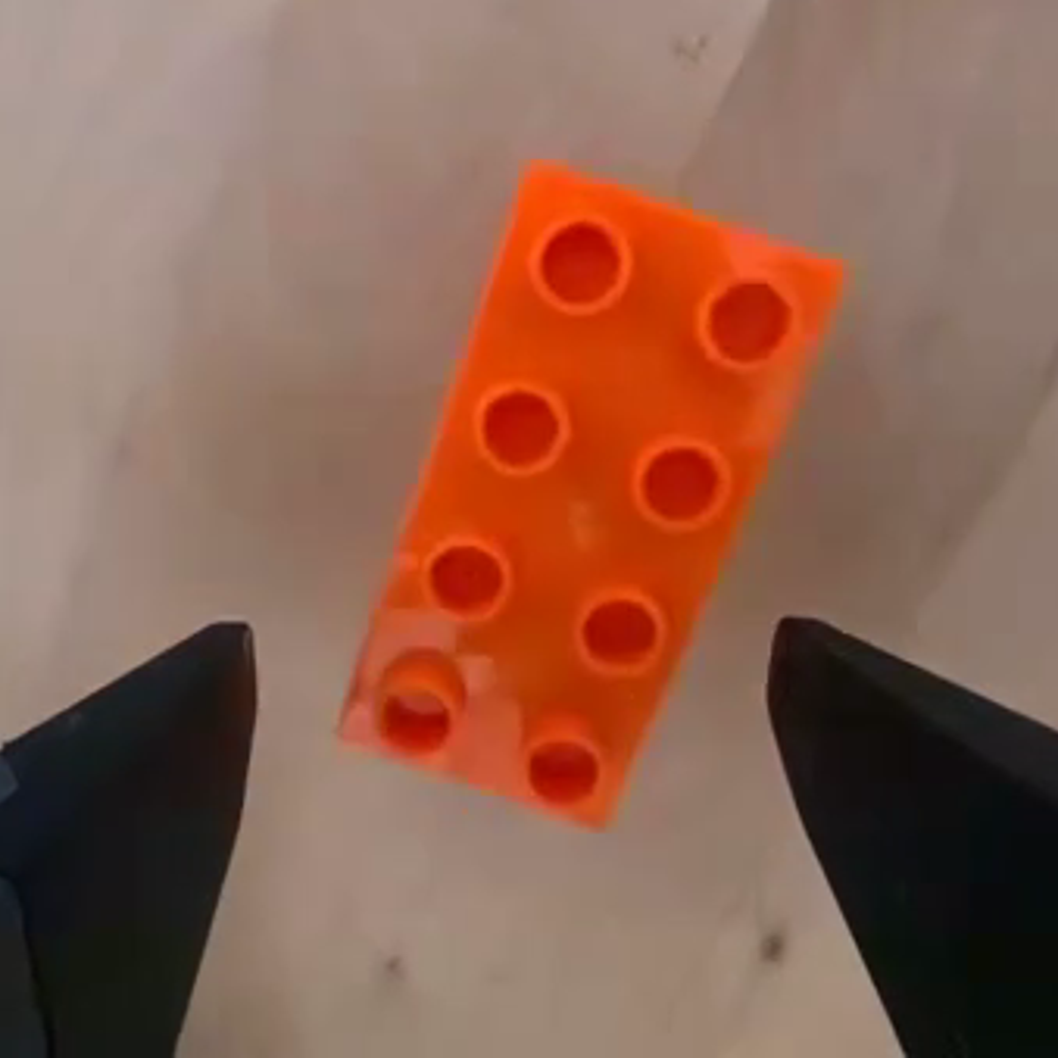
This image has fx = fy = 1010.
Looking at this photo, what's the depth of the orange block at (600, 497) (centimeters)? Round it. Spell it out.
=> Nine centimetres.
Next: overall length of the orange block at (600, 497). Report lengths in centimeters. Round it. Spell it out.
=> Six centimetres.
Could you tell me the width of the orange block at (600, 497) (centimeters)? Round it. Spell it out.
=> Three centimetres.
